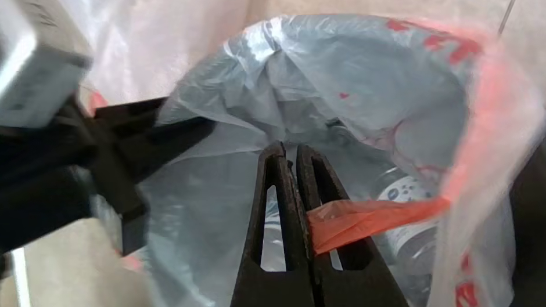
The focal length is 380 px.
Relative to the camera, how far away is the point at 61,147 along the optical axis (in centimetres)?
19.4

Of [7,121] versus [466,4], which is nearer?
[7,121]

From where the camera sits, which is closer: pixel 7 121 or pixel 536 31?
pixel 7 121

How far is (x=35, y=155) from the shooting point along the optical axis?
0.615 feet

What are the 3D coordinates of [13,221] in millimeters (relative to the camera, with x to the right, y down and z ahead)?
(-131, 34, 183)

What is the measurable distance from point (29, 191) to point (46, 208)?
0.01 metres

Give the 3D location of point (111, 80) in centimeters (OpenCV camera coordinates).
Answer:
(-20.8, -9.3, 47.7)

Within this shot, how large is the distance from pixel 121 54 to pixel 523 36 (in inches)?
17.05

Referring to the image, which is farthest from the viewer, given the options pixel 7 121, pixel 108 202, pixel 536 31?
pixel 536 31

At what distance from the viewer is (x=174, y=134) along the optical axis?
0.23m

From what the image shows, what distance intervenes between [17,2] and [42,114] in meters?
0.04

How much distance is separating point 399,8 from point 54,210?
372 millimetres

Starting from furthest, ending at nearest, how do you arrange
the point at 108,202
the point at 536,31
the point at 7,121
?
the point at 536,31, the point at 108,202, the point at 7,121

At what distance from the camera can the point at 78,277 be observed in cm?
75.9

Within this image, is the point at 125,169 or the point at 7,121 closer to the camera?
the point at 7,121

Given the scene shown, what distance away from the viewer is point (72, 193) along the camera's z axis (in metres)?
0.20

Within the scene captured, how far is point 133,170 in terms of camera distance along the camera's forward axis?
21.7 cm

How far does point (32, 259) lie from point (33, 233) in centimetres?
80.1

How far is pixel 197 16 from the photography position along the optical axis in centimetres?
41.9

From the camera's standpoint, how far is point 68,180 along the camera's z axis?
0.647 feet

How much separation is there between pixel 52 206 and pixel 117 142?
1.95 inches

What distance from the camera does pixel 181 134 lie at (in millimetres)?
233

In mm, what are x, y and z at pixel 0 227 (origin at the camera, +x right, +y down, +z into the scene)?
(-135, 37, 179)
